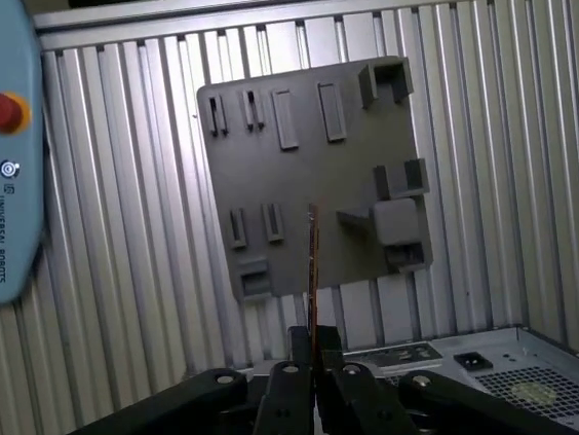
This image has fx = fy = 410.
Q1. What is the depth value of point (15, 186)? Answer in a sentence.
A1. It's about 35.7 centimeters away.

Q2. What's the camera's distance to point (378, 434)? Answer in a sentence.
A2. Its depth is about 8.4 centimeters.

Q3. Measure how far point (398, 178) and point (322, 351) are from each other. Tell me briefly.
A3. Roughly 30.2 centimeters.

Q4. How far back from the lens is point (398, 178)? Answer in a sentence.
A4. Its depth is about 40.9 centimeters.

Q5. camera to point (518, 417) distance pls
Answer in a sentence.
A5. Point (518, 417) sits about 9.2 centimeters away.

